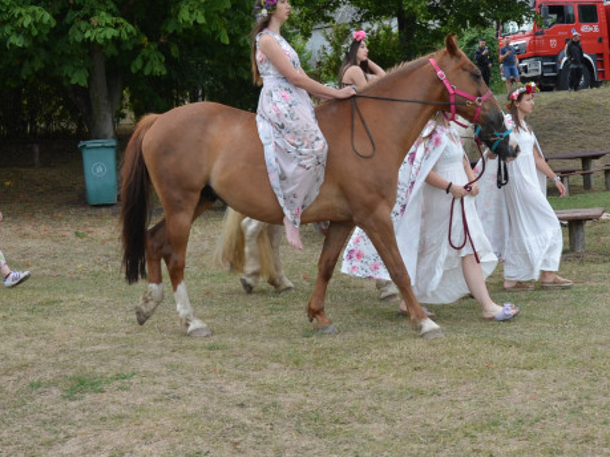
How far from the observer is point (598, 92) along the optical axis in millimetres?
27365

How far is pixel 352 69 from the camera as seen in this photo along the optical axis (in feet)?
28.8

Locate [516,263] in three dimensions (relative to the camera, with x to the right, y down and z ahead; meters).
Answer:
(1.97, 0.33, 9.48)

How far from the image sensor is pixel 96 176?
1804cm

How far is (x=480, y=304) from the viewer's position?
870 cm

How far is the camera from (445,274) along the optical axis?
850cm

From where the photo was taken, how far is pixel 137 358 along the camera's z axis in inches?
290

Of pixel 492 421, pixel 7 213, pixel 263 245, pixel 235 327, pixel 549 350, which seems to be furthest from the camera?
pixel 7 213

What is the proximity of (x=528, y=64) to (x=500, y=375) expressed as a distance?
27.4 m

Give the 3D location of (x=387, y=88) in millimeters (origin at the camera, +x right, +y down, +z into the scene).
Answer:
(637, -1086, 7935)

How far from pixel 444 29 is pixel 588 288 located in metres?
20.9

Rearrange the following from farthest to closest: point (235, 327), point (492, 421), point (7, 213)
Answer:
point (7, 213) → point (235, 327) → point (492, 421)

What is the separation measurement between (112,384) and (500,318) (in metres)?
3.05

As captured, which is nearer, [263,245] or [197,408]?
[197,408]

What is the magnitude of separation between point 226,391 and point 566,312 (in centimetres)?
316

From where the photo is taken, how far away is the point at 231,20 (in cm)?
1738

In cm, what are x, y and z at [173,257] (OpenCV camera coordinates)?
(-100, 22, 815)

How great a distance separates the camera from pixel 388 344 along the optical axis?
291 inches

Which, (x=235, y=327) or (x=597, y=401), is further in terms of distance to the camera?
(x=235, y=327)

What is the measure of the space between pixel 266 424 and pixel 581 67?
2829 centimetres

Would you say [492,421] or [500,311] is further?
[500,311]

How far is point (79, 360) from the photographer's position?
735cm

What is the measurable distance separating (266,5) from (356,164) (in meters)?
1.37
